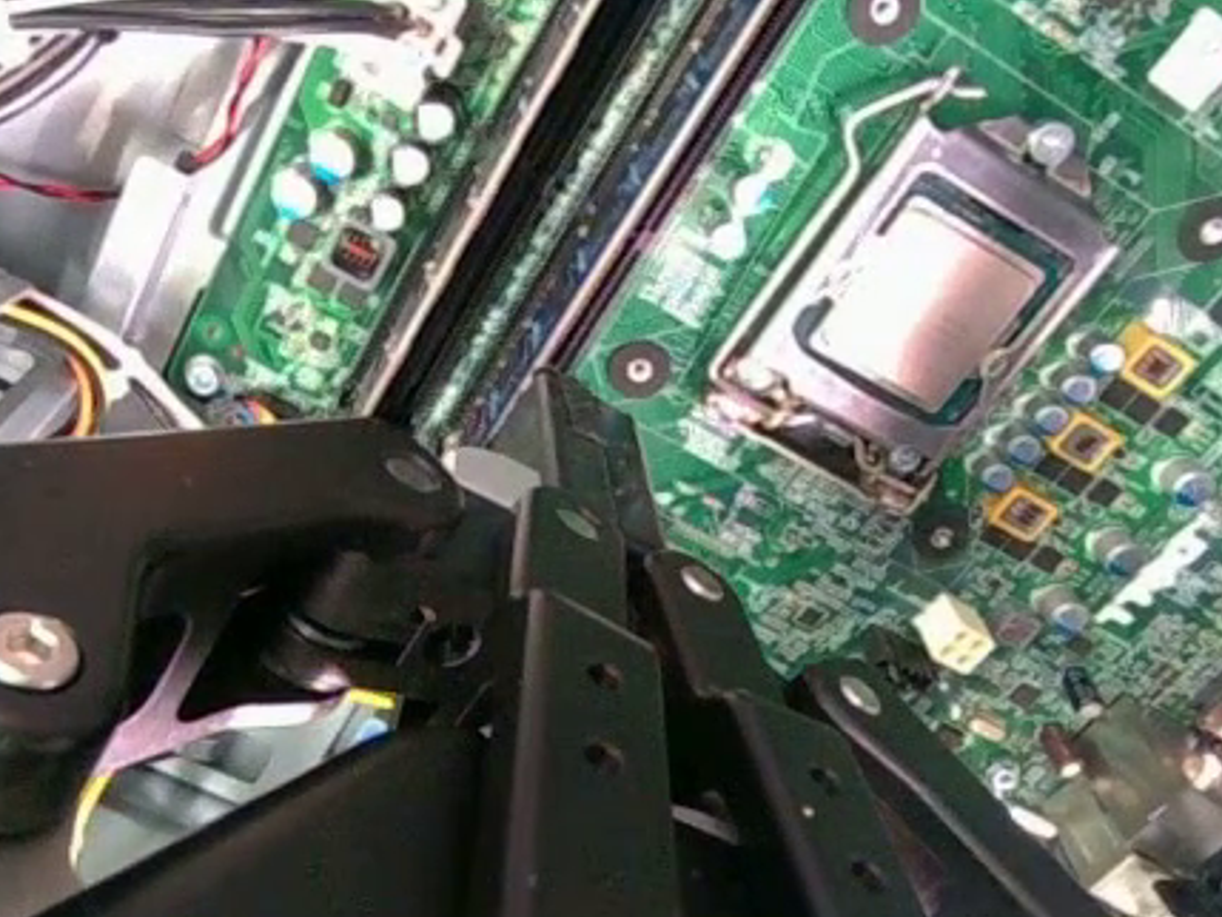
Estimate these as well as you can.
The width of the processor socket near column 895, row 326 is 6.6 centimetres.
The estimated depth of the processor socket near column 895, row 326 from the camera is 20.8 centimetres.
